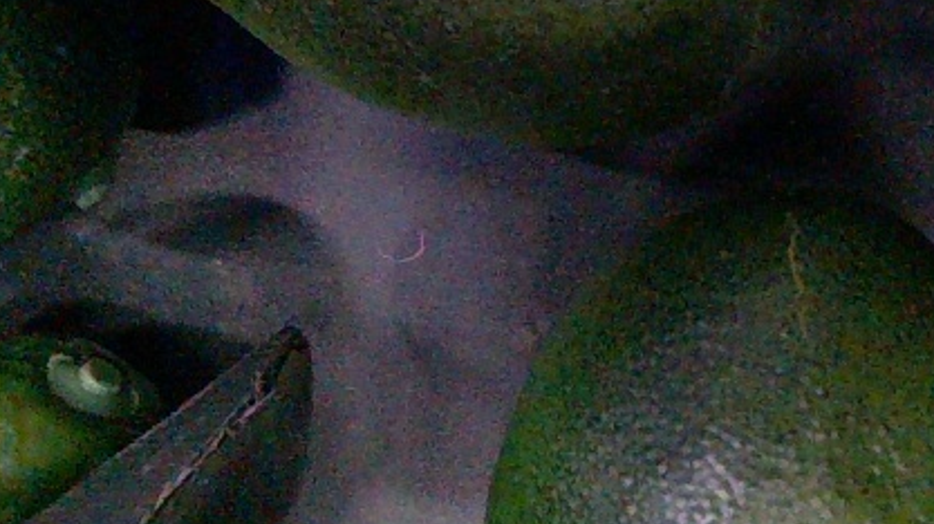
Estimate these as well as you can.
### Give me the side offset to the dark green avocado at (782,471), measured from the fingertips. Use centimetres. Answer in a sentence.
For the fingers to line up with the dark green avocado at (782,471), the hand should shift 0.6 centimeters right.

